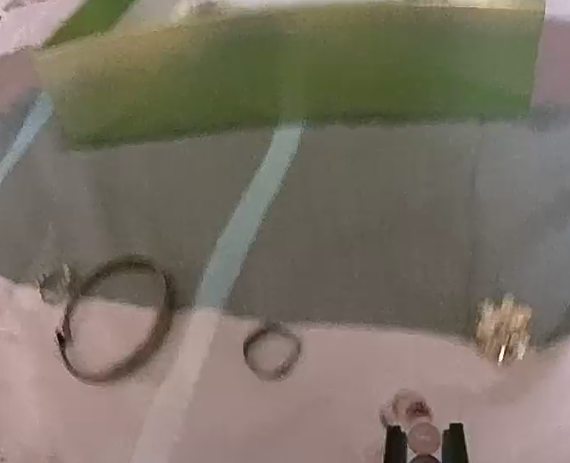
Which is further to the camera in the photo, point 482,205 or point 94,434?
point 482,205

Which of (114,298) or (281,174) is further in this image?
(281,174)

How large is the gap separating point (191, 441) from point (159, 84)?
0.184 m

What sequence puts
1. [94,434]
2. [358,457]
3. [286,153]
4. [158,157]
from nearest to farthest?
[358,457] → [94,434] → [286,153] → [158,157]

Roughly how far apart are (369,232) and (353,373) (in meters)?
0.066

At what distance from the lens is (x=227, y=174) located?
27.0cm

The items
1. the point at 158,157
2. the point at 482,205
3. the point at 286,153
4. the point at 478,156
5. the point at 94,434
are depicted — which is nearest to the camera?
the point at 94,434

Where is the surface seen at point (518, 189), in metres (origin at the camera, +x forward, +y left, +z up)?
(0.224, -0.104, 0.021)

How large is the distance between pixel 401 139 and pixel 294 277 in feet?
0.312

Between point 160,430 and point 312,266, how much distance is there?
3.54 inches

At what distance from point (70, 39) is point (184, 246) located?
0.561ft

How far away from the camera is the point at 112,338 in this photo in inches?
8.60

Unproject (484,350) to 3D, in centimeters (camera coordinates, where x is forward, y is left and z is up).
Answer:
(17.7, -7.1, -4.2)

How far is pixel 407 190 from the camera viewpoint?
0.237 meters

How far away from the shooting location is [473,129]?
25.7cm

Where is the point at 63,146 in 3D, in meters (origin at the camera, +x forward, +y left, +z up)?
(0.329, 0.150, 0.059)

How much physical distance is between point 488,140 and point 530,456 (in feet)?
0.522

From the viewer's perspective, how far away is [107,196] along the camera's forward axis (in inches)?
11.08

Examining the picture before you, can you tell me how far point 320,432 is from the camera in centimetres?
17.1

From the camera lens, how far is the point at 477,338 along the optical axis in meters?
0.181

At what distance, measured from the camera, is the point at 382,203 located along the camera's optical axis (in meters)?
0.234

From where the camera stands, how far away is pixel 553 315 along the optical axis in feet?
0.587
